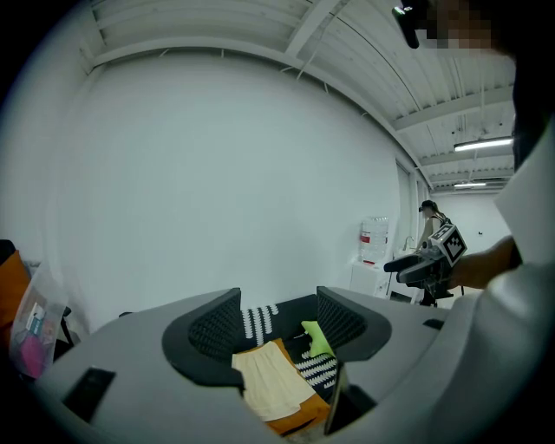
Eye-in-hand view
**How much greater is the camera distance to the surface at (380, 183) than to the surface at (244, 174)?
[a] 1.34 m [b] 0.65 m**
b

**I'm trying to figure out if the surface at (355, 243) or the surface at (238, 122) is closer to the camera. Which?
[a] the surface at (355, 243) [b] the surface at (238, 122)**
b

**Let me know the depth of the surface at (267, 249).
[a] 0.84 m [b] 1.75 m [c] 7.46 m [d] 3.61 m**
a

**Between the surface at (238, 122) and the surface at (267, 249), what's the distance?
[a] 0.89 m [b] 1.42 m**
a

